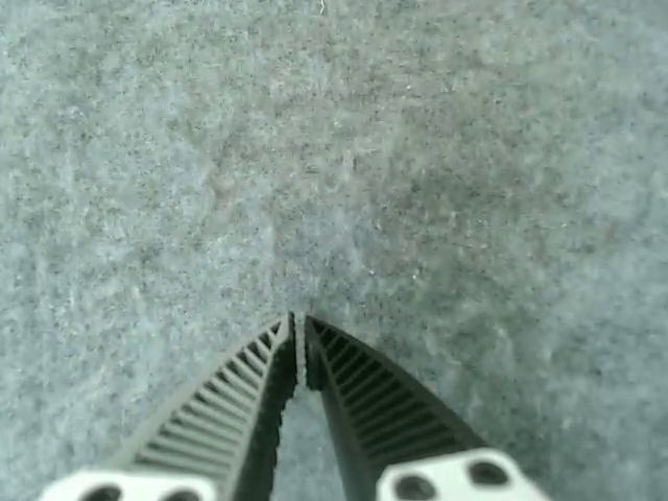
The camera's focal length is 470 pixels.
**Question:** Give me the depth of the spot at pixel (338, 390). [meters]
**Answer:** 0.101 m from the camera.

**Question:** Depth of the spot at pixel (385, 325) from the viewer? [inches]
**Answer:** Estimated at 5.9 in.

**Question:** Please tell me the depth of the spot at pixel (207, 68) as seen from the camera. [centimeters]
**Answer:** Roughly 17.8 cm from the viewpoint.

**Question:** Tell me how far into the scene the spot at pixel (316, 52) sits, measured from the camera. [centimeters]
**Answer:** The spot at pixel (316, 52) sits about 17.8 cm away.

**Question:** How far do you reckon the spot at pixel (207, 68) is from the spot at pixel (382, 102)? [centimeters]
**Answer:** Roughly 6.7 cm in a straight line.

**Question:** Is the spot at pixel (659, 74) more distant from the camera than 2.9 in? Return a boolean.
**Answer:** true

